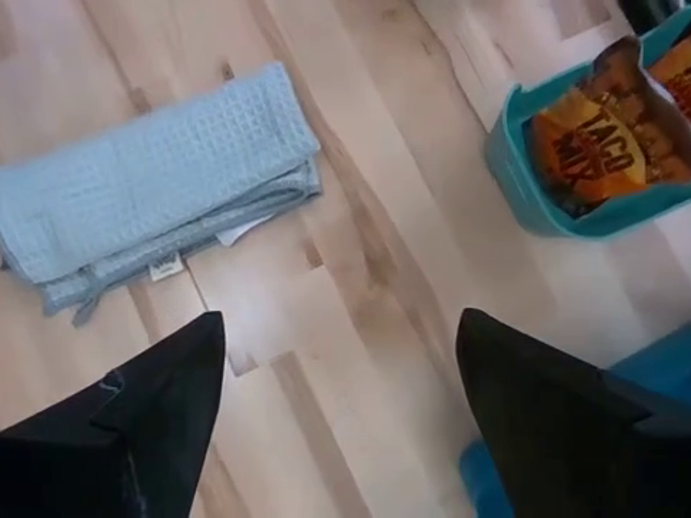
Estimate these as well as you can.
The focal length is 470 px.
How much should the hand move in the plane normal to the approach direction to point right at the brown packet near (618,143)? Aligning the claw with the brown packet near (618,143) in the gripper frame takes 150 mm to the right and 26 mm up.
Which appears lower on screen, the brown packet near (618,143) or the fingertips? The fingertips are lower in the photo.
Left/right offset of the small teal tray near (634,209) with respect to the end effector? The arm's lateral step to align the jaws with the small teal tray is 189 mm to the right.
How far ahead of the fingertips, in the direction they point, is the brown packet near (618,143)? The approach-axis offset between the TCP and the brown packet near (618,143) is 150 mm.
